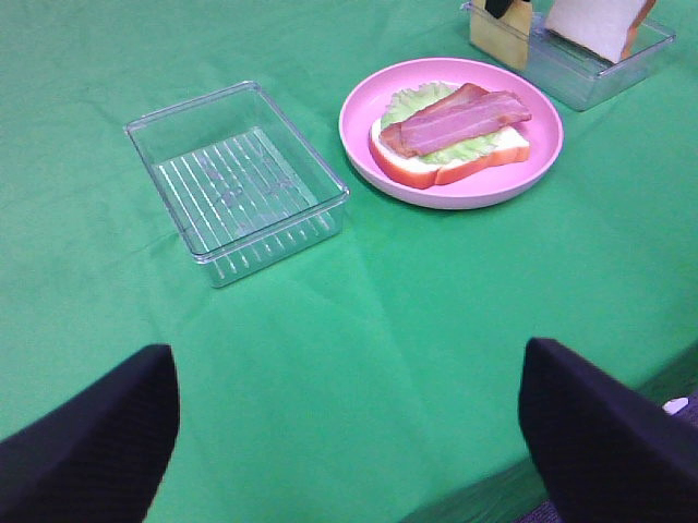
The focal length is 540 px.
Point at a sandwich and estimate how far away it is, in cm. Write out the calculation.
Pixel: (440, 133)
Edge pixels: (371, 151), (527, 109)
Apparent size = √((527 − 371)² + (151 − 109)²) = 162 px
Physical size ≈ 15.7 cm
Depth = focal length × physical size ÷ apparent size = 540 × 15.7 ÷ 162 = 52.3 cm
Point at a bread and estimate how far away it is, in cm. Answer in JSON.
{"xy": [604, 26], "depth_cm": 60.7}
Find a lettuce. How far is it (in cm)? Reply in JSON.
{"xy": [408, 100], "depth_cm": 54.3}
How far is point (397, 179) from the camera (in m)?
0.494
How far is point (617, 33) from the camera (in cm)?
59.8
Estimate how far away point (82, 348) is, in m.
0.402
